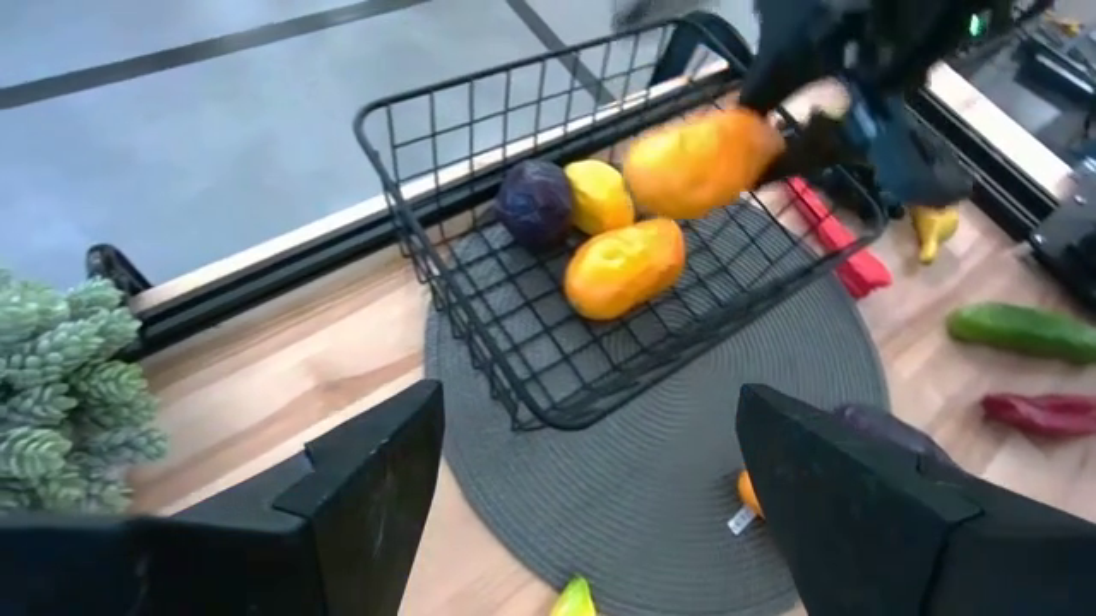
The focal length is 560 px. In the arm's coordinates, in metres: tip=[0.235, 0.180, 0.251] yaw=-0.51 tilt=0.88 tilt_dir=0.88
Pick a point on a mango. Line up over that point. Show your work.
Mango: at (694, 159)
Where the gripper would land: (480, 554)
Error right in the image ≈ 0.094 m
Error up in the image ≈ 0.189 m
Image right, in the arm's axes = (cos(yaw), sin(yaw)) = (cos(-0.51), sin(-0.51)) = (0.873, -0.488)
Image up, in the arm's axes = (-sin(yaw), cos(yaw)) = (0.488, 0.873)
Move = error right × image right + error up × image up = 0.094 × (0.873, -0.488) + 0.189 × (0.488, 0.873) = (0.174, 0.119) m
Goal = tip + move = (0.235, 0.180) + (0.174, 0.119) = (0.409, 0.299) m
Length of the move = √(0.174² + 0.119²) = 0.211 m
Lined up already (within 0.02 m)? 0.211 ≥ 0.02, so no
